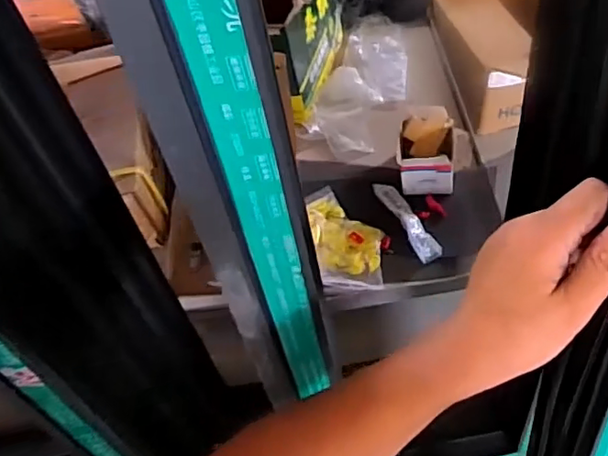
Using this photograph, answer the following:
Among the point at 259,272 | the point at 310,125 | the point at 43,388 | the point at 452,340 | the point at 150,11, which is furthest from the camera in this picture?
the point at 310,125

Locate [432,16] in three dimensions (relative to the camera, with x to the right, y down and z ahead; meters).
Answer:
(0.313, -0.515, 1.332)

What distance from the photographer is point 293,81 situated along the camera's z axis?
1.124 m

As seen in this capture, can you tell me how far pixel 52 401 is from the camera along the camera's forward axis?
0.583 meters

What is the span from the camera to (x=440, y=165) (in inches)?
37.49

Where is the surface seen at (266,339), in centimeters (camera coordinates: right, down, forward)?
(-2.3, 7.6, 42.0)

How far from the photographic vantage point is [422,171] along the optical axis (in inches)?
38.84

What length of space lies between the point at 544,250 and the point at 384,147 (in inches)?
34.09

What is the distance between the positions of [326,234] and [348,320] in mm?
152

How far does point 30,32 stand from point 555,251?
0.443 m

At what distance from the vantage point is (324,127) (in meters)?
1.162

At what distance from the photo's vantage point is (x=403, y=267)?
3.142 feet

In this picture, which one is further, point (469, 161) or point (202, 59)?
point (469, 161)

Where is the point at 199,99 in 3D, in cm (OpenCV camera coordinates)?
(-4.4, -5.8, 26.7)

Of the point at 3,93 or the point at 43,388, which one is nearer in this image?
the point at 3,93

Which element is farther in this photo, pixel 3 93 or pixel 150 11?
pixel 3 93

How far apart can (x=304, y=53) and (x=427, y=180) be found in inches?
14.24

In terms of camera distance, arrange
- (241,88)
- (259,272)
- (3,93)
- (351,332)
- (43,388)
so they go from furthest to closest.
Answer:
1. (351,332)
2. (43,388)
3. (3,93)
4. (259,272)
5. (241,88)

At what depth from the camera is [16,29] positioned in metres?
0.494

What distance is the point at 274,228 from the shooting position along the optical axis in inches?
13.04

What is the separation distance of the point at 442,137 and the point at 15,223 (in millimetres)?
726

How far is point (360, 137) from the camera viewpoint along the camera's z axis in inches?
45.20

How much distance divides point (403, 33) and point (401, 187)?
0.485 m
